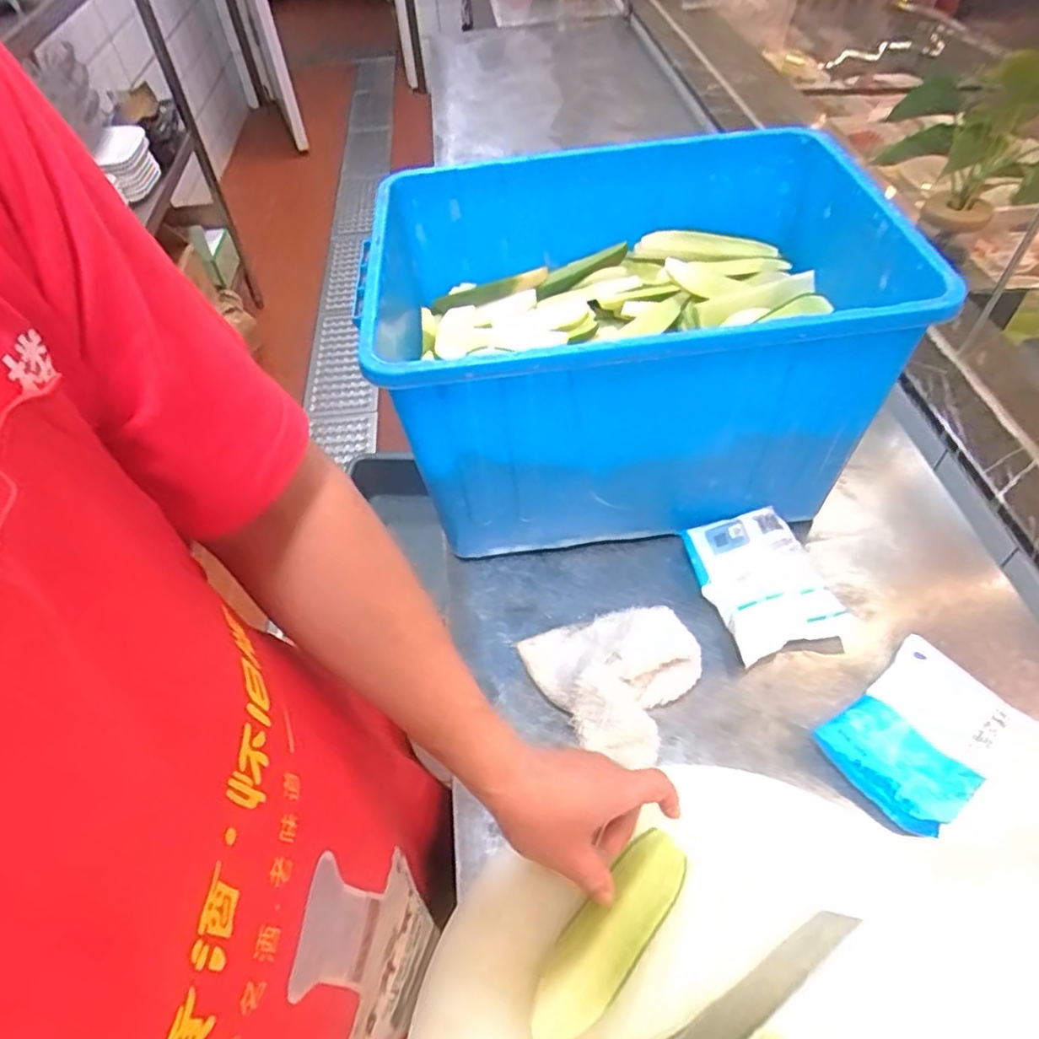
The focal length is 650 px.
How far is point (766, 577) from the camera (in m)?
0.653
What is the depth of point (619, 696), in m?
0.575
